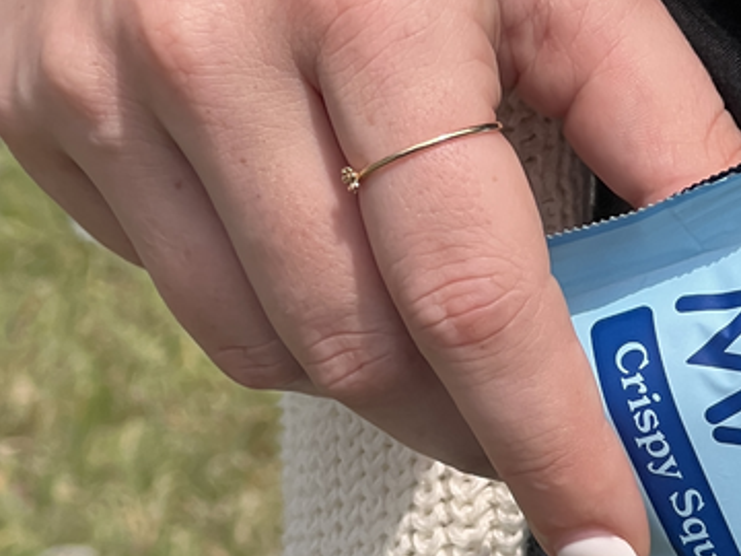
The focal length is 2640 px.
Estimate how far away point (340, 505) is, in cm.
38.3
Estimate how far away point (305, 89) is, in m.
0.320
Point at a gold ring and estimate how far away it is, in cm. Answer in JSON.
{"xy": [408, 151], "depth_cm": 31.3}
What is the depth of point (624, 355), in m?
0.337
